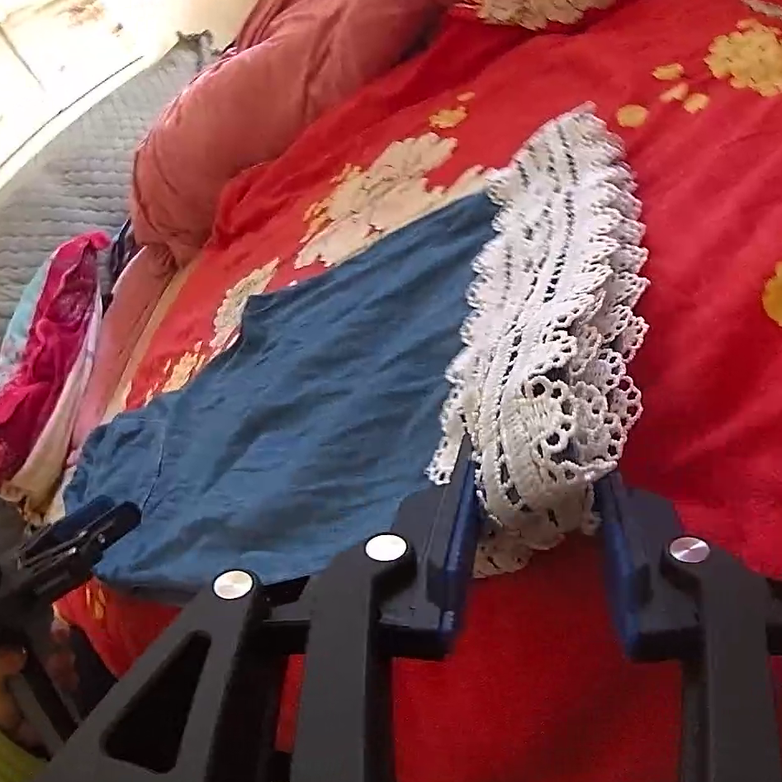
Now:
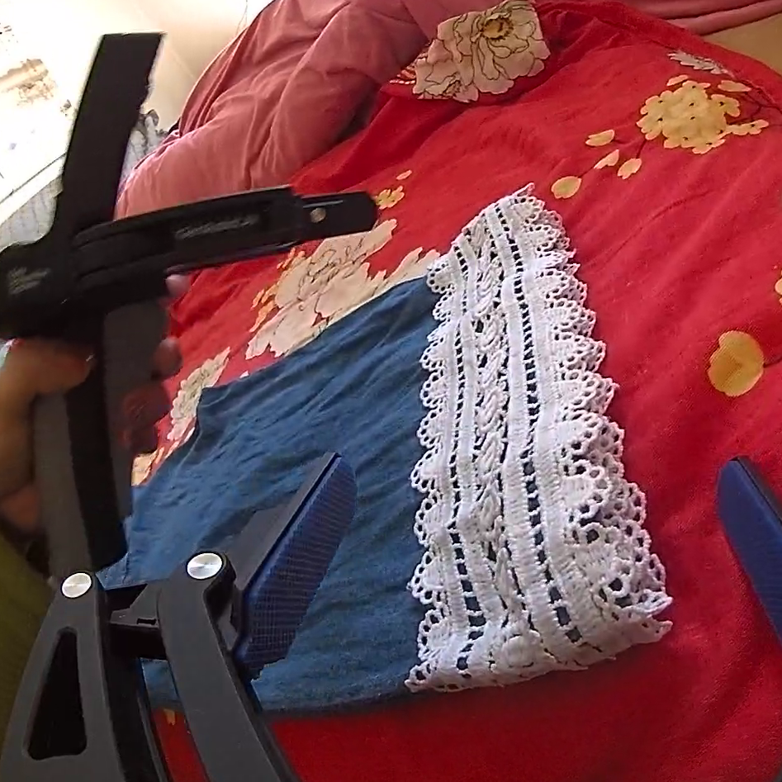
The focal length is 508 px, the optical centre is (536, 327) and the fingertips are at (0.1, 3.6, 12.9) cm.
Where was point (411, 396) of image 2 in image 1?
[458, 298]
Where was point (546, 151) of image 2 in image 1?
[612, 79]
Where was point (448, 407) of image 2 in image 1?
[492, 307]
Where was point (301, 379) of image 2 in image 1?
[350, 287]
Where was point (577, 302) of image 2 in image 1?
[627, 215]
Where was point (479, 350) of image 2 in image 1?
[526, 256]
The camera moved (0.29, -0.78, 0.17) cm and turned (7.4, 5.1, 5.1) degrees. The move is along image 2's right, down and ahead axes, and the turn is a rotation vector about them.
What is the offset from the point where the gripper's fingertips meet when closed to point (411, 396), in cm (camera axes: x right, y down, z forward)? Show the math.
Same point in image 1: (458, 298)
Lens distortion: too large to triangulate
Depth: about 19.9 cm
Right of the camera = (x - centre x) * depth / focal length = (411 - 536) * 19.9 / 508 = -4.9 cm
Down from the camera = (y - centre y) * depth / focal length = (396 - 327) * 19.9 / 508 = 2.7 cm
From the fingertips = (right, down, depth) - fingertips = (-4.9, 2.7, 19.9) - (0.1, 3.6, 12.9) = (-5.0, -0.9, 7.0) cm
Would closing now pinch that exact spot? no
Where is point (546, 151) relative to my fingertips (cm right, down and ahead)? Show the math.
Same point in image 1: (612, 79)
Lens distortion: too large to triangulate
Depth: about 30.7 cm
Right of the camera: about 0.6 cm
Down from the camera: about -11.1 cm
From the fingertips = (right, down, depth) - fingertips = (0.6, -11.1, 30.7) - (0.1, 3.6, 12.9) = (0.5, -14.7, 17.8) cm
Would closing now pinch that exact spot? no
